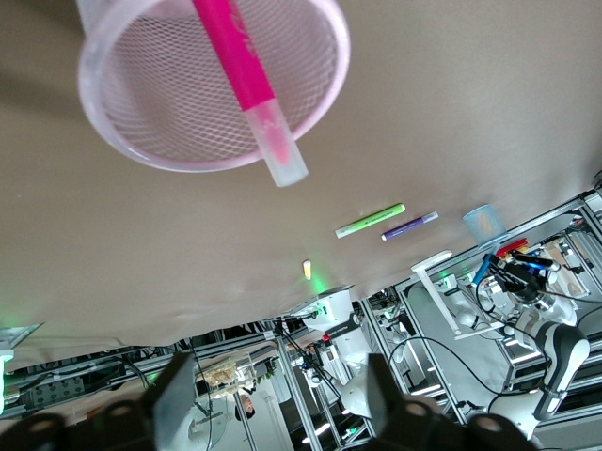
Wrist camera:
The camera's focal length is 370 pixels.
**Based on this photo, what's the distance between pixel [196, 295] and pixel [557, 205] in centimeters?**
157.9 centimetres

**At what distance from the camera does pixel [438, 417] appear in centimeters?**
10.6 centimetres

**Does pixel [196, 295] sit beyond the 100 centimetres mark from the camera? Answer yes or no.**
No

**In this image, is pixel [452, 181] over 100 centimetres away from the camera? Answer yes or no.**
No

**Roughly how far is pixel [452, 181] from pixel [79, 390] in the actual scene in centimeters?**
146.5 centimetres

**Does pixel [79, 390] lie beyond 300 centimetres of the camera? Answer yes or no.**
No

